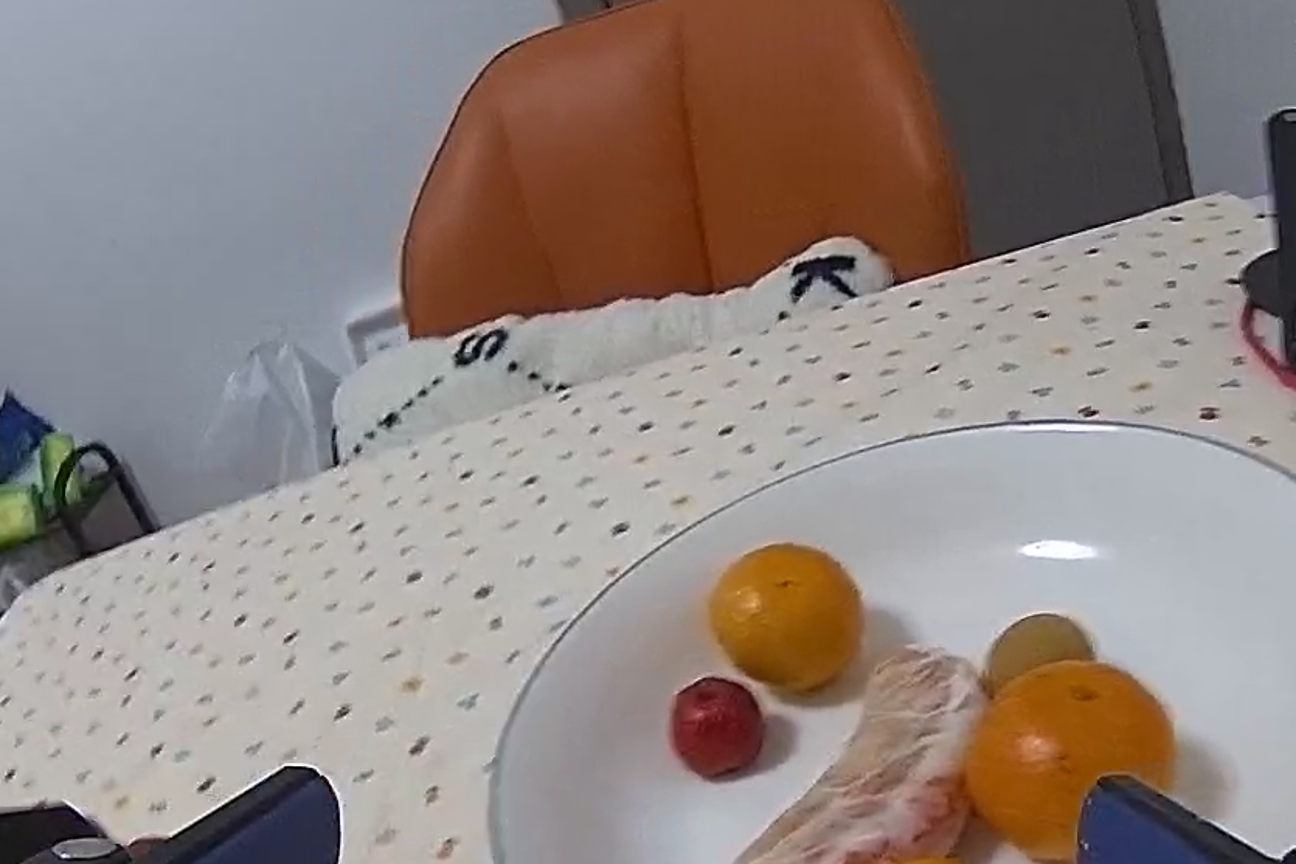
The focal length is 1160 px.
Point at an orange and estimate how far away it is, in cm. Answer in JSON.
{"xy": [1060, 728], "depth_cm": 21.4}
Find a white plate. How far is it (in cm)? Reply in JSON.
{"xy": [1208, 566], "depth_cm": 27.0}
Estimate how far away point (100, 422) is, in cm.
184.6
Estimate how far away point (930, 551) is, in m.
0.320
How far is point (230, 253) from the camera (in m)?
1.732
